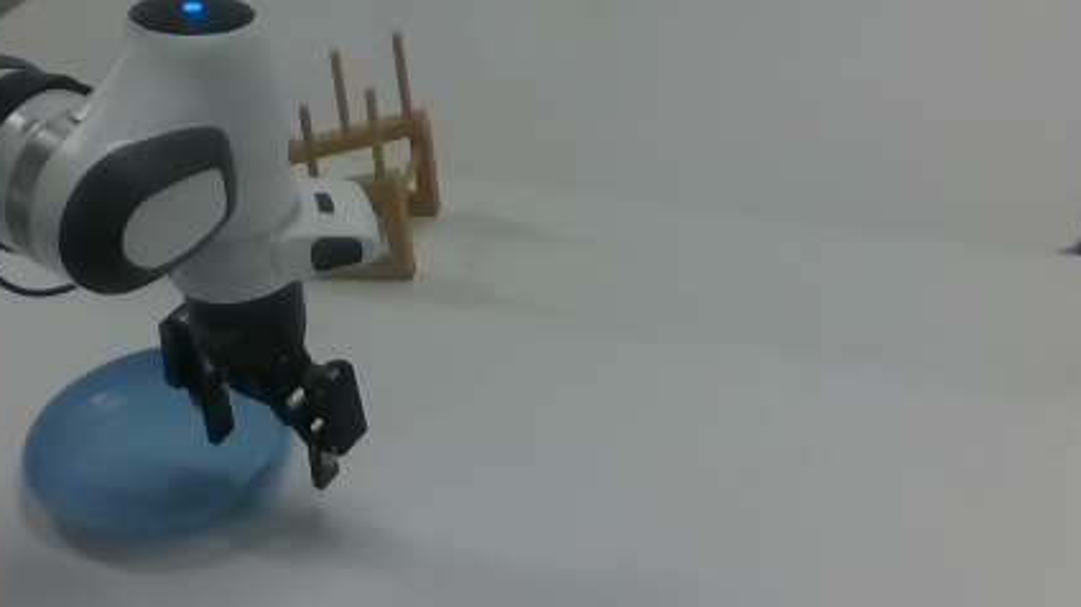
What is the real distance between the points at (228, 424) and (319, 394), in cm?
14.0
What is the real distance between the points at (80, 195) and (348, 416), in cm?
26.5
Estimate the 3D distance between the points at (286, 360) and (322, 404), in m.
0.035
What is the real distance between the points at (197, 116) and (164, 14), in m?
0.058
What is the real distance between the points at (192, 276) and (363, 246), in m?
0.103
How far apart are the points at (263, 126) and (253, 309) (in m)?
0.126
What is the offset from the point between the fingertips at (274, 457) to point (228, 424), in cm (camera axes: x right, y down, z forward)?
-3.3, -2.0, 2.1
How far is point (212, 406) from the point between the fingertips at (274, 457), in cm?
5.4
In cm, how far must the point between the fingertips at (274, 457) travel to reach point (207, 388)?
7.3
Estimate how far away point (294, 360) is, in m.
0.970
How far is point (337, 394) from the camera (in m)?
0.963
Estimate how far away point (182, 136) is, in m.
0.821
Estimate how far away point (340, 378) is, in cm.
96.4
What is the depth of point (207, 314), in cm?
93.8
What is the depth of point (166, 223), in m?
0.817
